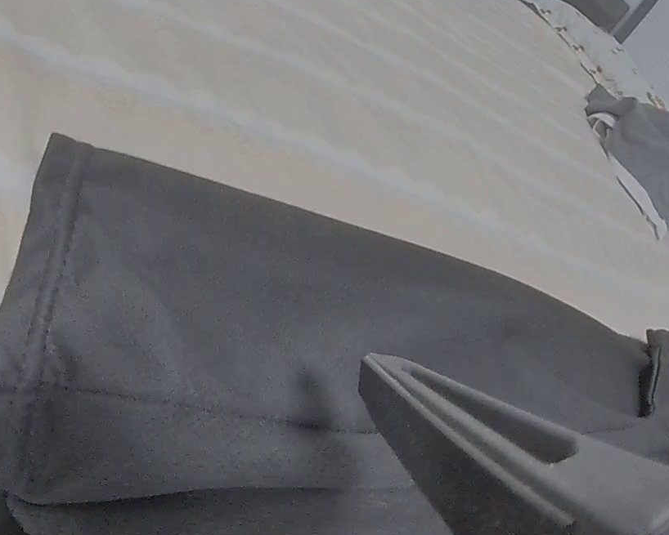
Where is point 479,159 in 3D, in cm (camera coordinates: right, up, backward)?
(11.5, 7.7, -33.7)

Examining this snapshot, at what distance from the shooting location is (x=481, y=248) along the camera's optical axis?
0.27 meters

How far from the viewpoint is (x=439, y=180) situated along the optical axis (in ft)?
0.92

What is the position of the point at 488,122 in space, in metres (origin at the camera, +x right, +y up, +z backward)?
(0.150, 0.126, -0.398)

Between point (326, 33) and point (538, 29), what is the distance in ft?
3.22

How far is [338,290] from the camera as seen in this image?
0.575ft

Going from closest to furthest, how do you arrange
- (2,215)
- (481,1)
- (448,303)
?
(2,215) < (448,303) < (481,1)

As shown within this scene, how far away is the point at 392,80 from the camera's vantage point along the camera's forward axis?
1.059 ft

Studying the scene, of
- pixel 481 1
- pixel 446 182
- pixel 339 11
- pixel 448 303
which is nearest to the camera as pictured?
pixel 448 303

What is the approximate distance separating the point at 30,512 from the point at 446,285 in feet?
0.63

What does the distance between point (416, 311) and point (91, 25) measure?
0.21m

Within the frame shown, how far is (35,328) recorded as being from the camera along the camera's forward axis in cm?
9.8

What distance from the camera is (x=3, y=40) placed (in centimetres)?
13.0

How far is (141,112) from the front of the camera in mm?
162

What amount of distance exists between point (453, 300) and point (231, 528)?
14.3cm

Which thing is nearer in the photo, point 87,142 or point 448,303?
point 87,142

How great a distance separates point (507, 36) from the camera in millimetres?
724

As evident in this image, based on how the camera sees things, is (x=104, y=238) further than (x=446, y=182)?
No

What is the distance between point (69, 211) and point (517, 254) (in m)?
0.27

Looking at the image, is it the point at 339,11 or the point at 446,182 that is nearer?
the point at 446,182

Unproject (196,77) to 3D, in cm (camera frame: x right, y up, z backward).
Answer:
(-6.6, 9.6, -19.4)

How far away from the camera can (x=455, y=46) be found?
0.48 m

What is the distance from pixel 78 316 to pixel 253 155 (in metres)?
0.11
